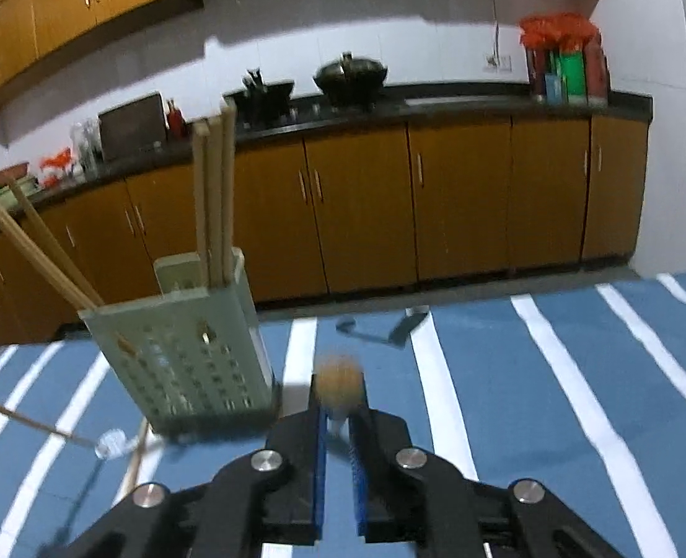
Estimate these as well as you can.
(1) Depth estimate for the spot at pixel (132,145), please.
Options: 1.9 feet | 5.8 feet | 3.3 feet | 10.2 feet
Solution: 5.8 feet
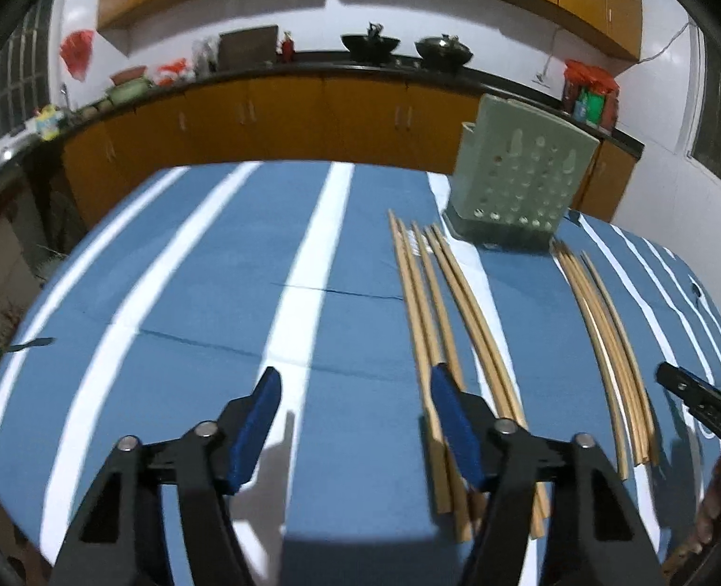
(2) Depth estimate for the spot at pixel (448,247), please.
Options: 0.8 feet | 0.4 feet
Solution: 0.8 feet
